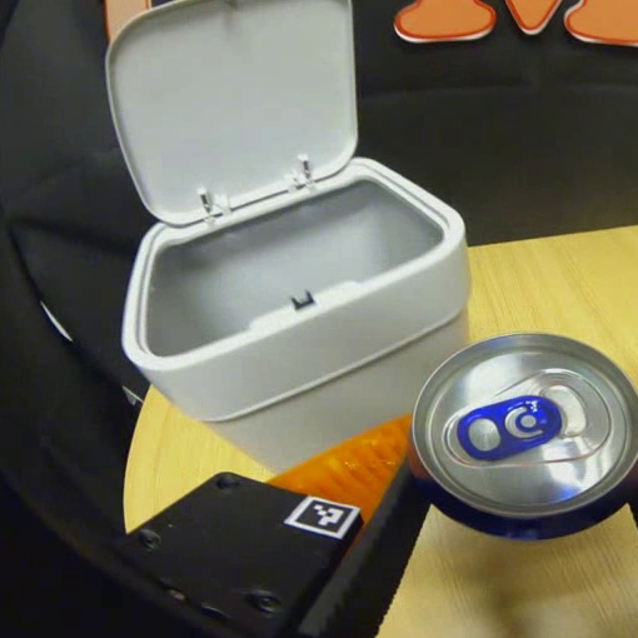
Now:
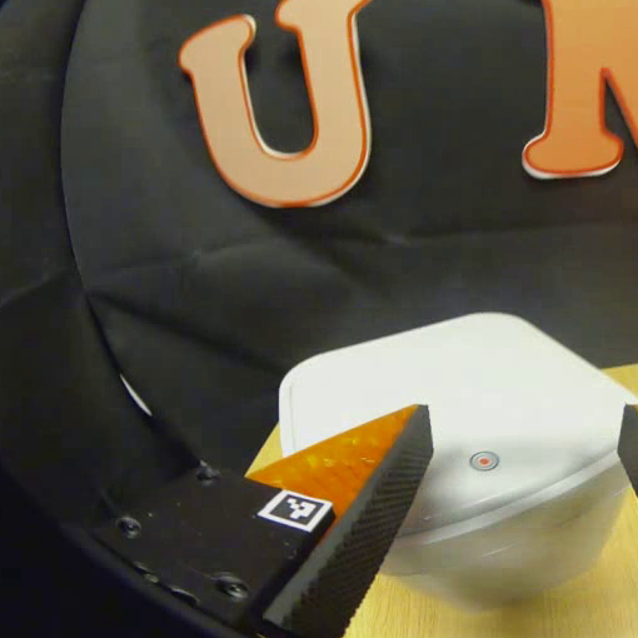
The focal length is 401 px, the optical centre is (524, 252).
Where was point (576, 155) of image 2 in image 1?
[446, 21]
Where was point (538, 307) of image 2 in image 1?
[418, 171]
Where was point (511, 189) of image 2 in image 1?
[385, 56]
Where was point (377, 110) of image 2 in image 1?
out of view
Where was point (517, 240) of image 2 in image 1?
[391, 109]
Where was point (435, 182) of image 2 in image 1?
hidden
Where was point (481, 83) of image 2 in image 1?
out of view
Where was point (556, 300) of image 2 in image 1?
[433, 170]
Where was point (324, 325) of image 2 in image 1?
hidden
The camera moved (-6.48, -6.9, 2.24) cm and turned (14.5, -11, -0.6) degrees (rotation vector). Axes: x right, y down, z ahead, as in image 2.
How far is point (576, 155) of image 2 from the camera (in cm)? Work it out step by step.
Match in image 1: (446, 21)
Lens distortion: too large to triangulate
Depth ~ 45.9 cm
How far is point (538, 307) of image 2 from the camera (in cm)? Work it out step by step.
Match in image 1: (418, 171)
Lens distortion: too large to triangulate
Depth ~ 57.9 cm
